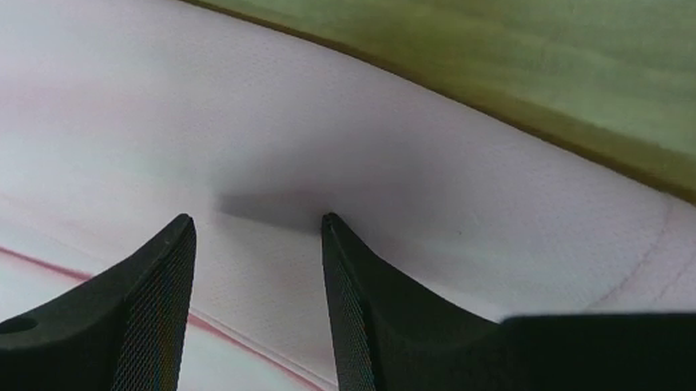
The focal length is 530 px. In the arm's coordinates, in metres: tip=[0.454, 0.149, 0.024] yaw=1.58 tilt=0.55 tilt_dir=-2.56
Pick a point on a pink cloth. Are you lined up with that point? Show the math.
Pink cloth: at (43, 107)
Going straight down, the gripper lands at: (263, 215)
Gap right in the image ≈ -0.073 m
Gap up in the image ≈ 0.027 m
Image right, in the arm's axes = (cos(yaw), sin(yaw)) = (cos(1.58), sin(1.58)) = (-0.009, 1.000)
Image up, in the arm's axes = (-sin(yaw), cos(yaw)) = (-1.000, -0.009)
Move = gap right · image right + gap up · image up = -0.073 · (-0.009, 1.000) + 0.027 · (-1.000, -0.009) = (-0.026, -0.073) m
New position = tip + move = (0.454, 0.149) + (-0.026, -0.073) = (0.428, 0.076) m
Length of the move = √((-0.026)² + (-0.073)²) = 0.077 m
Lined up (within 0.02 m)? 0.077 ≥ 0.02, so no
